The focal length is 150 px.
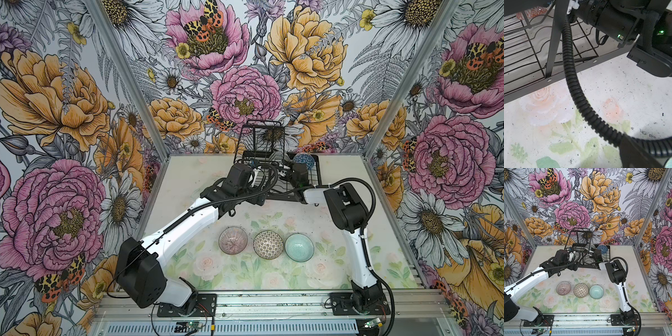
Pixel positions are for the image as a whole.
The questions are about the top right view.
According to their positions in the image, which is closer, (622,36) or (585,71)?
(622,36)

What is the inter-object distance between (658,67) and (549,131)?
0.686ft

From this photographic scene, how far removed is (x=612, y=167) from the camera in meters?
0.33

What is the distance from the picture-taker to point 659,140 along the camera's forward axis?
0.396ft

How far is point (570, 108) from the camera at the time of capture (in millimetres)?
328

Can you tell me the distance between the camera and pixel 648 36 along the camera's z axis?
0.21 meters

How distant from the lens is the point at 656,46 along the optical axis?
222 millimetres

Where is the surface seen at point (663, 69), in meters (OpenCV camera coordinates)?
(0.092, -0.020, 0.229)

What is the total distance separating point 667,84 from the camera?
41.1 cm

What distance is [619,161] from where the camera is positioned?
33.2cm

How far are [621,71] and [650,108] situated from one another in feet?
0.29

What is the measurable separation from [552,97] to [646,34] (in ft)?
0.66

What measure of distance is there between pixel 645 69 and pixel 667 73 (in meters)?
0.03

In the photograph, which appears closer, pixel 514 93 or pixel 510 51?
pixel 514 93

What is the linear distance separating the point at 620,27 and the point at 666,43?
58 mm

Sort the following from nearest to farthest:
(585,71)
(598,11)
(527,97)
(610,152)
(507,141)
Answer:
(598,11)
(507,141)
(527,97)
(610,152)
(585,71)

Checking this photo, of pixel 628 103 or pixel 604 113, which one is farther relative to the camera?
pixel 628 103

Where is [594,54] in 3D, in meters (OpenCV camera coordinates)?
(0.012, -0.063, 0.355)

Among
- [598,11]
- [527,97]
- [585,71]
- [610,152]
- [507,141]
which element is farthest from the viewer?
[585,71]

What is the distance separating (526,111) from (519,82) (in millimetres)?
58

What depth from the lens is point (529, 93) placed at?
0.29m

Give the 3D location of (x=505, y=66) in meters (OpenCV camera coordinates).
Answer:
(-0.176, -0.033, 0.295)

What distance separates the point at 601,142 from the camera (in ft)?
1.08
